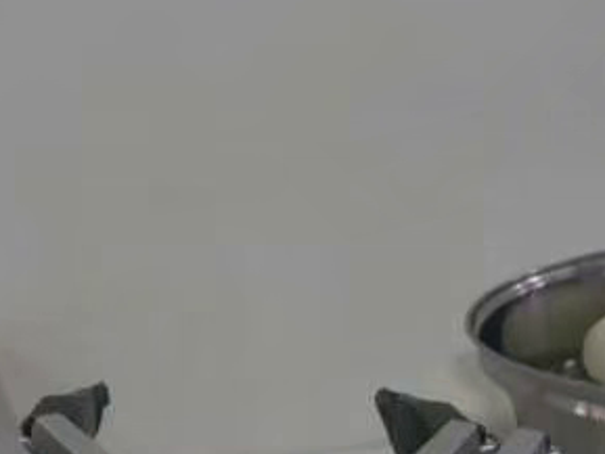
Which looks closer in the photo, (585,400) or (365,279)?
(585,400)

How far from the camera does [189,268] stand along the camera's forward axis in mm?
728

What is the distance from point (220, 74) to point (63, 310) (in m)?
0.30

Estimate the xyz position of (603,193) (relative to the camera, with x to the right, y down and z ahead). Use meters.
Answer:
(0.298, -0.033, 0.731)

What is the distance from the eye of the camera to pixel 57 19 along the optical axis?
2.297 feet

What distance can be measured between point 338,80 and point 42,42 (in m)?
0.31

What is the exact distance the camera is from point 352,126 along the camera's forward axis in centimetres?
72.1

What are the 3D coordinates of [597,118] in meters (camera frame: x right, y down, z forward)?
(0.289, -0.107, 0.725)

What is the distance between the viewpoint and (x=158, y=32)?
0.70 m

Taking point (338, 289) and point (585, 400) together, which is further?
point (338, 289)

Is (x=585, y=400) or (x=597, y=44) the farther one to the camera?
(x=597, y=44)

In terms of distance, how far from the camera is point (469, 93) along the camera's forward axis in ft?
2.37

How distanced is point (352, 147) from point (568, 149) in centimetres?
21.3

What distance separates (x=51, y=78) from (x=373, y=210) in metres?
0.36

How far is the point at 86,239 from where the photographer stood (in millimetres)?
722

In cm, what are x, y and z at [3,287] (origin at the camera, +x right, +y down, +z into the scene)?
(-32.9, 6.7, 72.3)

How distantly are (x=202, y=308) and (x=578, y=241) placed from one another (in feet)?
1.28

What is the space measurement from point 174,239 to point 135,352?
132 millimetres

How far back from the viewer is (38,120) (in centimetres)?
70.8

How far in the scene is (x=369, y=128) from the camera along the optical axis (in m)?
0.72

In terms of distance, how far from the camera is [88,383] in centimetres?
73.5
